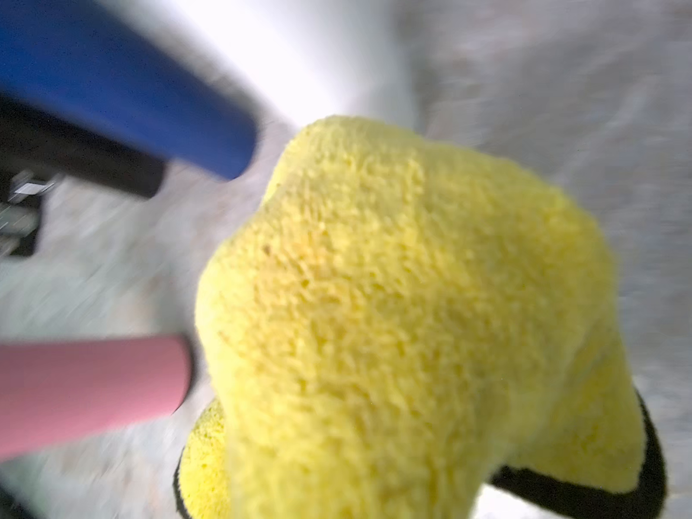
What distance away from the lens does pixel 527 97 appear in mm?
173

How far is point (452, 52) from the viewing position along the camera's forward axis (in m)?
0.193

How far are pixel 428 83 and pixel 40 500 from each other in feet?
2.008

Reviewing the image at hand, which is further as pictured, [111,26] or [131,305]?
[131,305]

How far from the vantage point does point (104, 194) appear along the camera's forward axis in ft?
1.185

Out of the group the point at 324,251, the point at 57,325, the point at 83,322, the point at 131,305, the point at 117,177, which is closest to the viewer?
the point at 324,251

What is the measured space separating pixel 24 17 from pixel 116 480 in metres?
0.370

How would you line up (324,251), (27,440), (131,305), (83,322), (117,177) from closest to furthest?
(324,251), (27,440), (117,177), (131,305), (83,322)

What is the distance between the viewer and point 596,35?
162 millimetres

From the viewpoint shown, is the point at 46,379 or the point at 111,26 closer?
the point at 111,26

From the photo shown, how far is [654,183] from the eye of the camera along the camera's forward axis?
14.7 centimetres

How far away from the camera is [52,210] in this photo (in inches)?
16.56

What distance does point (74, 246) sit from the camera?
38.2 centimetres

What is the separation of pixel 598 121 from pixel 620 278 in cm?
7.8

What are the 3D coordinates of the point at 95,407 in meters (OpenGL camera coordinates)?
(-0.173, -0.095, -0.195)

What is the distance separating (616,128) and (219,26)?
0.192m

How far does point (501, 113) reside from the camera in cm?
17.8

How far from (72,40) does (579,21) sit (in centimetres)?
26.6

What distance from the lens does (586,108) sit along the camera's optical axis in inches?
6.34

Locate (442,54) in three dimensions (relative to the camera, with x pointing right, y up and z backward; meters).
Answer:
(0.064, 0.127, -0.196)

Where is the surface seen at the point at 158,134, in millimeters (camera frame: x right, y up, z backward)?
(-130, 81, -196)

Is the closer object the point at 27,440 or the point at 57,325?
the point at 27,440

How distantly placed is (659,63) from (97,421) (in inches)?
15.34
